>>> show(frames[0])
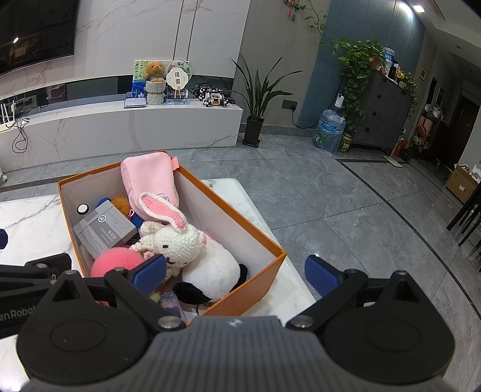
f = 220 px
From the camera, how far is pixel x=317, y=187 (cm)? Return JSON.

{"result_cm": 146}

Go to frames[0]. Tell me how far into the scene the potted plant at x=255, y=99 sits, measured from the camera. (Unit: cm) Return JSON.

{"result_cm": 157}

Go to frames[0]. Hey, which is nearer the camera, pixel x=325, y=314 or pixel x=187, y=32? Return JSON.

{"result": "pixel x=325, y=314"}

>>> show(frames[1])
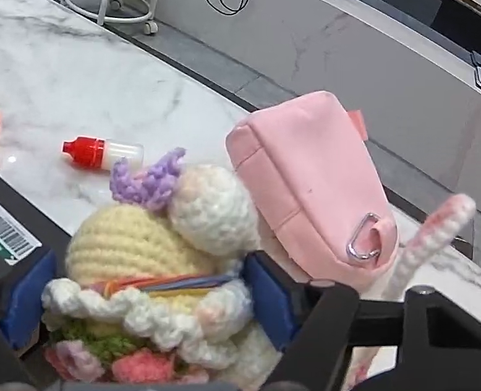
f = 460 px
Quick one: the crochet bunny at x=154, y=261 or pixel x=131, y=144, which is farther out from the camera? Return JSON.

{"result": "pixel x=131, y=144"}

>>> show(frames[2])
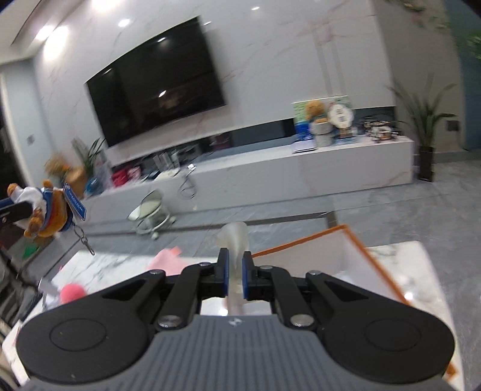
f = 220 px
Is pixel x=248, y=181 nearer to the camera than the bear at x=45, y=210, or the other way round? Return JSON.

{"result": "bear at x=45, y=210"}

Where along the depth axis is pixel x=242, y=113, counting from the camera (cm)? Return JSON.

{"result_cm": 152}

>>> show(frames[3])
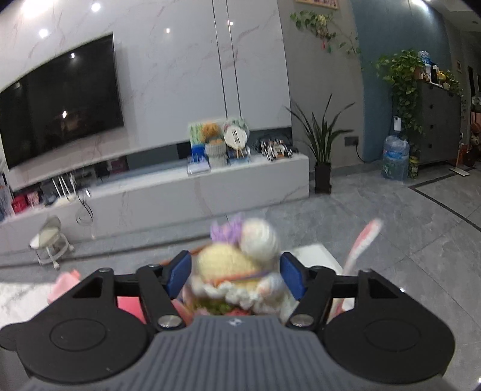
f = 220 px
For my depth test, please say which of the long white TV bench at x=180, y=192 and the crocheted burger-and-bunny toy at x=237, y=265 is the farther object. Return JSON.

{"result": "long white TV bench"}

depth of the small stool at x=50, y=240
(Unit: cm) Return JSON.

{"result_cm": 108}

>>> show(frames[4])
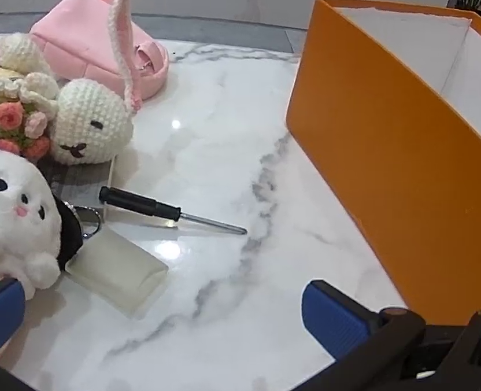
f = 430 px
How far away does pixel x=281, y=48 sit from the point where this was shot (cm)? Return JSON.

{"result_cm": 133}

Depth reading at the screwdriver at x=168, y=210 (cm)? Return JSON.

{"result_cm": 26}

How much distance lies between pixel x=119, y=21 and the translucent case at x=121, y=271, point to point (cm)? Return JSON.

{"result_cm": 15}

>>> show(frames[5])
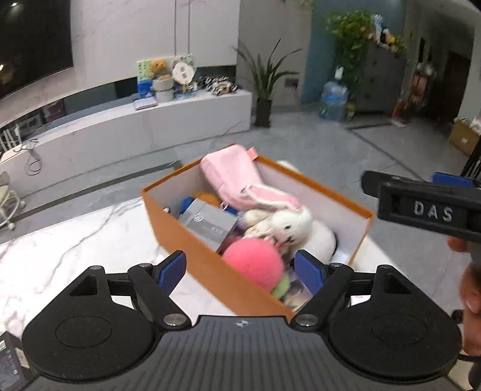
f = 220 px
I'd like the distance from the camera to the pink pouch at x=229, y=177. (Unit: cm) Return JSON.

{"result_cm": 35}

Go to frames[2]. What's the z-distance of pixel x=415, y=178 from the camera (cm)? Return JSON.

{"result_cm": 122}

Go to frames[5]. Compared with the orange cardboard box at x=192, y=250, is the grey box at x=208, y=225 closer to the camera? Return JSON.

{"result": false}

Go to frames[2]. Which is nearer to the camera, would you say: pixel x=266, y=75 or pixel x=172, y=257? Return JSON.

{"result": "pixel x=172, y=257"}

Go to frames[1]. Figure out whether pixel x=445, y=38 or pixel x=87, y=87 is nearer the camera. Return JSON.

{"result": "pixel x=87, y=87"}

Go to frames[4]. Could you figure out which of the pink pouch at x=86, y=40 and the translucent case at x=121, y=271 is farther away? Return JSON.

{"result": "pink pouch"}

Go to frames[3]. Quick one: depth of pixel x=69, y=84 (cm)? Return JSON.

{"result_cm": 106}

